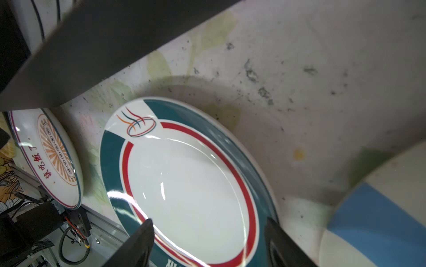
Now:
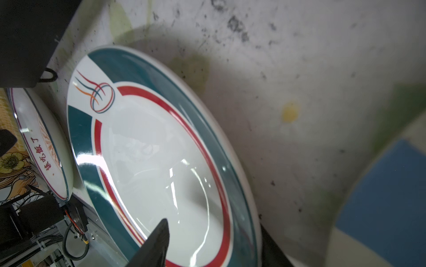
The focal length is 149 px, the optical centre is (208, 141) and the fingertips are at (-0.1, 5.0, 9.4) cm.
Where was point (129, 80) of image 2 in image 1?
[173, 119]
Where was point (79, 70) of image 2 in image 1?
[128, 106]
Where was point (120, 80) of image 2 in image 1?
[166, 118]
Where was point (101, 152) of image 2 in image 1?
[127, 165]
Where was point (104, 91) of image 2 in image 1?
[145, 122]
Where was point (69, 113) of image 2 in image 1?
[103, 135]
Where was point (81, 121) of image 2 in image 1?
[113, 141]
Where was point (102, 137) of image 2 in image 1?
[131, 155]
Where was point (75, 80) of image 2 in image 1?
[119, 112]
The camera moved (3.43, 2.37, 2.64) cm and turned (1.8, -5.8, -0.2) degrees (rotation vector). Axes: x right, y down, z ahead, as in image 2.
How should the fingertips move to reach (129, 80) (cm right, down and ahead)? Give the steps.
Match in image 1: (173, 119)
Lens distortion: small
With the camera's turn undone = (173, 119) rotated by (-1.8, 5.8, 0.2) degrees = (189, 124)
Disparity in x = 189 - 129 = 60 px
Pixels from centre = 189 - 208 = -19 px
Depth = (focal length * move right - pixels from centre * move ahead) / disparity = (149 * 3.43 - (-19) * 2.64) / 60 = (511.07 - (-50.16)) / 60 = 561.23 / 60 = 9.4 cm
Right of the camera ≈ -5.0 cm
Down from the camera ≈ -3.6 cm
From the fingertips = (right, down, depth) - fingertips = (-5.0, -3.6, 9.4) - (-0.1, 5.0, 9.4) = (-4.9, -8.6, 0.0) cm
Is that point where the fingertips would close? no
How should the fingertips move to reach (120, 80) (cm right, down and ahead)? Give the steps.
Match in image 1: (166, 118)
Lens distortion: small
With the camera's turn undone = (166, 118) rotated by (-1.8, 5.8, 0.2) degrees = (182, 123)
Disparity in x = 182 - 120 = 62 px
Pixels from centre = 182 - 208 = -26 px
Depth = (focal length * move right - pixels from centre * move ahead) / disparity = (149 * 3.43 - (-26) * 2.64) / 62 = (511.07 - (-68.64)) / 62 = 579.71 / 62 = 9.4 cm
Right of the camera ≈ -5.5 cm
Down from the camera ≈ -3.6 cm
From the fingertips = (right, down, depth) - fingertips = (-5.5, -3.6, 9.4) - (-0.1, 5.0, 9.4) = (-5.4, -8.6, 0.0) cm
Is that point where the fingertips would close? no
